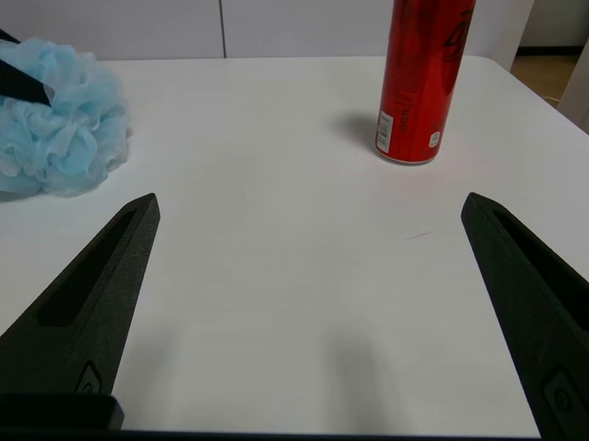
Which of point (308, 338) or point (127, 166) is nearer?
point (308, 338)

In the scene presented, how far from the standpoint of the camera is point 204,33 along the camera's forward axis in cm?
59.9

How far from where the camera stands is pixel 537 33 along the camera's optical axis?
271.8 centimetres

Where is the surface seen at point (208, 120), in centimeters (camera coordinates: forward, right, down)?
(45.2, -9.8, -11.3)

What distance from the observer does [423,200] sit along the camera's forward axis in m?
0.336

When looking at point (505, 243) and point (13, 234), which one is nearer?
point (505, 243)

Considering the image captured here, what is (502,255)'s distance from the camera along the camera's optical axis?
11.4cm

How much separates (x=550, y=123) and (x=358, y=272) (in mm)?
326

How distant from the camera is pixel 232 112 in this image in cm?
46.9

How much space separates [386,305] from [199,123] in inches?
12.01

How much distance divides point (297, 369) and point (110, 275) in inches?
5.71

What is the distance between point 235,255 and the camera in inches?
11.16

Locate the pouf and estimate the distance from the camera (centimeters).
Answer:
(32, 141), 30.0 centimeters

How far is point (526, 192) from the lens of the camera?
13.62 inches

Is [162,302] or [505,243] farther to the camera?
[162,302]

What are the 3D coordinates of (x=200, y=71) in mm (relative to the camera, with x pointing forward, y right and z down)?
(581, -138, -218)

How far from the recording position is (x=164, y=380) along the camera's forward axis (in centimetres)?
20.9

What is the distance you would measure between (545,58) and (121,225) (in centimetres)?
334.8
